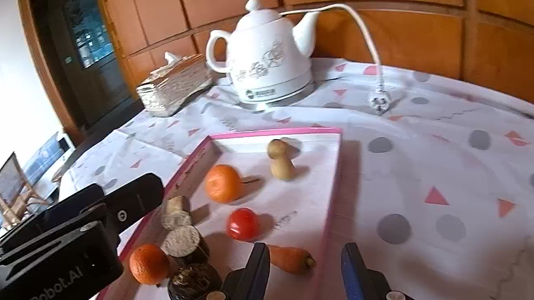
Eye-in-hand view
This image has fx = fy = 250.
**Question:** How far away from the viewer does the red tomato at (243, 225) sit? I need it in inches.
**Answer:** about 8.3 in

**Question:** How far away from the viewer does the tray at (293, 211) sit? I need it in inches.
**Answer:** about 9.4 in

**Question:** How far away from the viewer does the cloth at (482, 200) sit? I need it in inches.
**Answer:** about 8.4 in

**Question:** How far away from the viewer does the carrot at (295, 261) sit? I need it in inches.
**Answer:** about 6.9 in

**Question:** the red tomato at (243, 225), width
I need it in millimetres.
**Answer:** about 29 mm

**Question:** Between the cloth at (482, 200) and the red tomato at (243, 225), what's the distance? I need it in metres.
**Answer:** about 0.236 m

